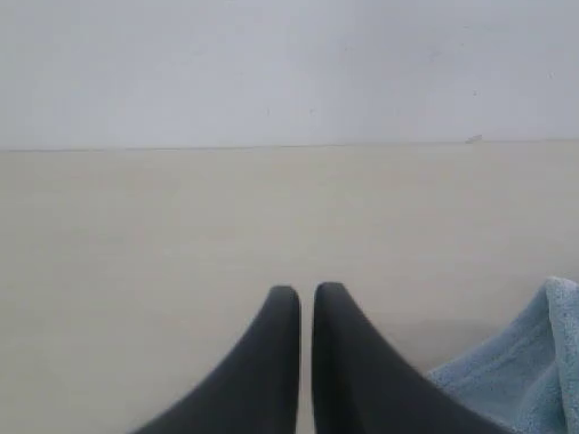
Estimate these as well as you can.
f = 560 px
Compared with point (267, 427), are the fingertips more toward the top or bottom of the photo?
Top
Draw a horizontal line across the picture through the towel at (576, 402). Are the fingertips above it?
Yes
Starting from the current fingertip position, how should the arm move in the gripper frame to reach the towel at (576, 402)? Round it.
Right 0.16 metres, down 0.16 metres, forward 0.18 metres
